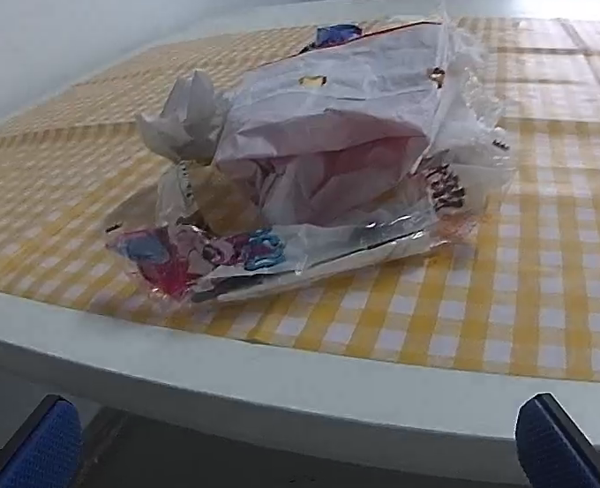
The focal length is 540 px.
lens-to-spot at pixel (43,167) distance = 484 millimetres
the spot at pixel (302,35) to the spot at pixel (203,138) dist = 584 millimetres
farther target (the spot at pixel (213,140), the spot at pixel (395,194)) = the spot at pixel (213,140)
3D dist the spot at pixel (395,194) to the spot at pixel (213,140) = 124 millimetres
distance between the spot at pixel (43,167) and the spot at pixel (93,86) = 366 millimetres
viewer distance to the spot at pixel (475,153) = 256 millimetres
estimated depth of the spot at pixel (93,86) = 795 millimetres
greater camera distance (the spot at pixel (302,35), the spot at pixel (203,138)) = the spot at pixel (302,35)
